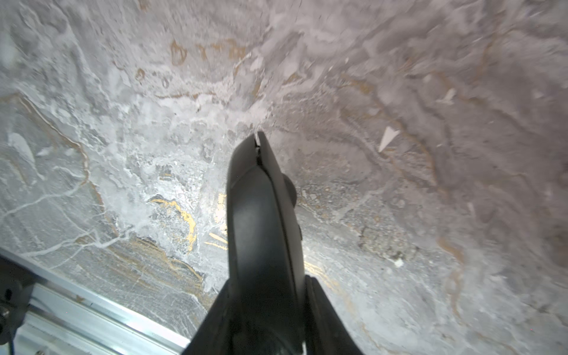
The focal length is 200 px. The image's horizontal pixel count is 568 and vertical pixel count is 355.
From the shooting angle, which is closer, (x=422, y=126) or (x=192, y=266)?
(x=422, y=126)

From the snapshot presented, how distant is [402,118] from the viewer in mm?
146

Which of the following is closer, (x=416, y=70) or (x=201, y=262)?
(x=416, y=70)

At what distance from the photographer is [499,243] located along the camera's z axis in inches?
6.06

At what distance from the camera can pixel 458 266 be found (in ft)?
0.52

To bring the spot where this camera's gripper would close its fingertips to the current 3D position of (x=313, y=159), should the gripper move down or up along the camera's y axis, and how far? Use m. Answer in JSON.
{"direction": "up", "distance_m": 0.062}

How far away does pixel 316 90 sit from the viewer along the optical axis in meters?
0.15

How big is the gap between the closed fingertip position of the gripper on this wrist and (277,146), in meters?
0.09

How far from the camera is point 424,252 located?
0.516ft

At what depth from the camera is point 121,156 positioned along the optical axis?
0.523 ft

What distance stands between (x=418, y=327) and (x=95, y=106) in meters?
0.31

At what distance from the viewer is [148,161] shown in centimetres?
15.9

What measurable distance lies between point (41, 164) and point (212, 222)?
14.9 centimetres

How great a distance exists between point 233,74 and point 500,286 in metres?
0.26

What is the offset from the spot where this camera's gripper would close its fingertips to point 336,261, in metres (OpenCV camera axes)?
(0.051, 0.015, 0.066)

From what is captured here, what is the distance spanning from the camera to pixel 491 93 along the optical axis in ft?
0.46

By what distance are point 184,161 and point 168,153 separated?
0.01 metres

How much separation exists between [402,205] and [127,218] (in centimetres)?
22.3

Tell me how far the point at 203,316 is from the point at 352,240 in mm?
141

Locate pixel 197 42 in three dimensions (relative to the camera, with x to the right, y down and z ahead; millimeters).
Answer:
(-55, -91, 146)

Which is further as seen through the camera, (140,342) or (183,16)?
(140,342)

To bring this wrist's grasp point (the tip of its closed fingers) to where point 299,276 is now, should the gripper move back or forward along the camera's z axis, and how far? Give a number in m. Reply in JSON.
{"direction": "back", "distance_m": 0.028}

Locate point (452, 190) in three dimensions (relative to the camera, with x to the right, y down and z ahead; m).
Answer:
(0.137, 0.011, 0.150)

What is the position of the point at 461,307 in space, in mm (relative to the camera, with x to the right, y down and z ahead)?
(154, 101, 161)

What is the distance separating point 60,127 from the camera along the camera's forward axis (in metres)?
0.16
